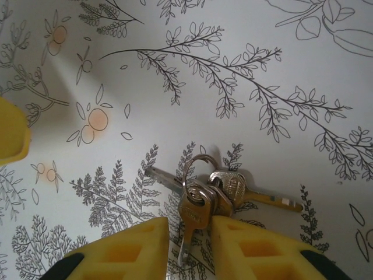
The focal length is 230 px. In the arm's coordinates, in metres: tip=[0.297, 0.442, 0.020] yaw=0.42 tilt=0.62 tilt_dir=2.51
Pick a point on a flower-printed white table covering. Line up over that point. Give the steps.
Flower-printed white table covering: pixel (280, 52)
Where the gripper would land: (191, 226)
Gap right in the picture ≈ 0.037 m
Gap up in the picture ≈ 0.069 m
Picture right, in the arm's axes = (cos(yaw), sin(yaw)) = (cos(0.42), sin(0.42)) = (0.913, 0.408)
Picture up, in the arm's axes = (-sin(yaw), cos(yaw)) = (-0.408, 0.913)
Move = gap right × picture right + gap up × picture up = 0.037 × (0.913, 0.408) + 0.069 × (-0.408, 0.913) = (0.006, 0.078) m
New position = tip + move = (0.297, 0.442) + (0.006, 0.078) = (0.303, 0.520) m
Distance to move = √(0.006² + 0.078²) = 0.078 m
Lined up before moving (within 0.02 m)? 0.078 ≥ 0.02, so no
